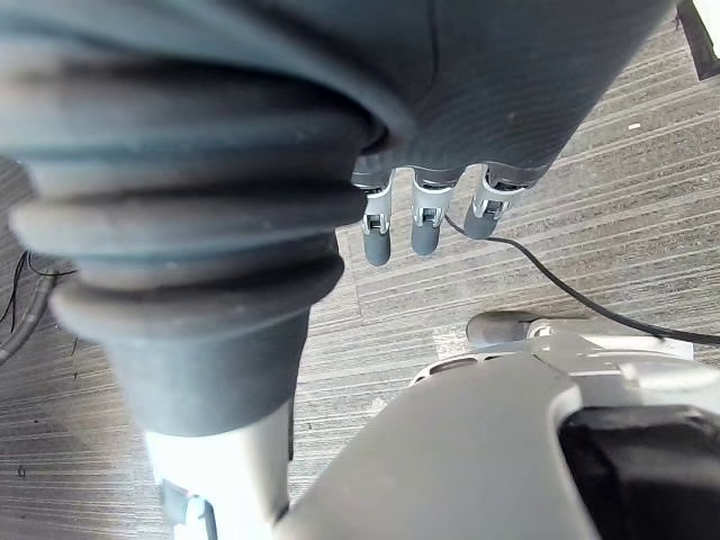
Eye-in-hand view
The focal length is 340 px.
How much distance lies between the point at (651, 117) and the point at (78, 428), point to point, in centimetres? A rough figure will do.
159
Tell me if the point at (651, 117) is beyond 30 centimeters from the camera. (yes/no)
Yes
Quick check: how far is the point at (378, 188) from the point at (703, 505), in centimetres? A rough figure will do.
14
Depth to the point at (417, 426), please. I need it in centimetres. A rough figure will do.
9
